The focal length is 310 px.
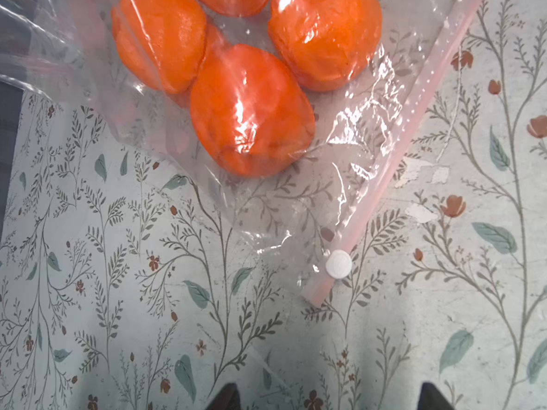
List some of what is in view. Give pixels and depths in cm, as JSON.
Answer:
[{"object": "pink zip strip", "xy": [411, 103], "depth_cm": 18.5}]

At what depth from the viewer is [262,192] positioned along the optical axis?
24.0 cm

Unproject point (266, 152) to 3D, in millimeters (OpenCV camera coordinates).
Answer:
(-3, -30, 199)

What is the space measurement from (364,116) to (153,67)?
13.4cm

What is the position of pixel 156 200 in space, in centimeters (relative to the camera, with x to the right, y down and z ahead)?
(-10.4, -0.3, 30.9)

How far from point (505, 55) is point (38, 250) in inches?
19.26

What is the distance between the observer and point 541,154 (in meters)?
0.141

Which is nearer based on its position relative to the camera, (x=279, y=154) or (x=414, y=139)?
(x=414, y=139)

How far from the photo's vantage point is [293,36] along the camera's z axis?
179 mm

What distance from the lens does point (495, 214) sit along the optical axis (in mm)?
149

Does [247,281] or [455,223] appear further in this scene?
[247,281]

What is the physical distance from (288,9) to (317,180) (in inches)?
3.73

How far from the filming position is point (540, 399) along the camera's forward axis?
4.97 inches

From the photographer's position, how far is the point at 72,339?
0.351 meters

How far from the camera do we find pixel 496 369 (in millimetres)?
138

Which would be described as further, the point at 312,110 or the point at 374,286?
the point at 312,110

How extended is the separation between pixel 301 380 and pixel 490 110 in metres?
0.192

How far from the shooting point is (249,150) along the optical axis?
196mm
